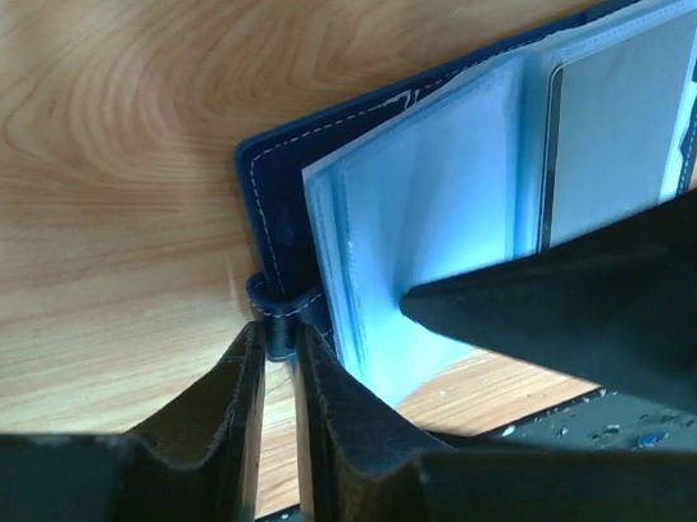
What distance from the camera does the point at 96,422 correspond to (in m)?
0.15

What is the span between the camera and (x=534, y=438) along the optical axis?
282 millimetres

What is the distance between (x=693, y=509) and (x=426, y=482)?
0.01 metres

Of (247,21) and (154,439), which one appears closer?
(154,439)

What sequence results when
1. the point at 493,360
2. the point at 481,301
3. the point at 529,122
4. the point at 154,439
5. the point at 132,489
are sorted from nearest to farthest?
1. the point at 132,489
2. the point at 154,439
3. the point at 481,301
4. the point at 529,122
5. the point at 493,360

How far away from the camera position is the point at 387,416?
87 millimetres

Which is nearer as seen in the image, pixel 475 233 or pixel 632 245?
pixel 632 245

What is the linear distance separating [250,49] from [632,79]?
0.369ft

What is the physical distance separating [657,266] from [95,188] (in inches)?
4.50

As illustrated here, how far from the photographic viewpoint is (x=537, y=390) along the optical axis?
0.853 feet

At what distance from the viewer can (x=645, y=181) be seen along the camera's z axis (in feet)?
0.64

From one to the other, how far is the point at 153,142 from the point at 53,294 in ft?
0.15

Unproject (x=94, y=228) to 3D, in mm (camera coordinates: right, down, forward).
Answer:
(-59, -8, 122)

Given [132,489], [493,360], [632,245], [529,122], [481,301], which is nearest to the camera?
[132,489]

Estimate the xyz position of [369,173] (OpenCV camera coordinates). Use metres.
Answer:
(0.005, -0.021, 0.132)

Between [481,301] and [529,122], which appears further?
[529,122]

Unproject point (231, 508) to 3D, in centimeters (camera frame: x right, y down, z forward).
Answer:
(-1.2, 2.6, 5.7)

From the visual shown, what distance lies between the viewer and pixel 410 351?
17.4 cm

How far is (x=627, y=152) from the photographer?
7.15 inches

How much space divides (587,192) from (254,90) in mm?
111

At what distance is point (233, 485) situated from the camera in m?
0.06

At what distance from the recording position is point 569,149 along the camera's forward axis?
0.17 m

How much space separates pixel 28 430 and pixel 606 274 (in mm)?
150
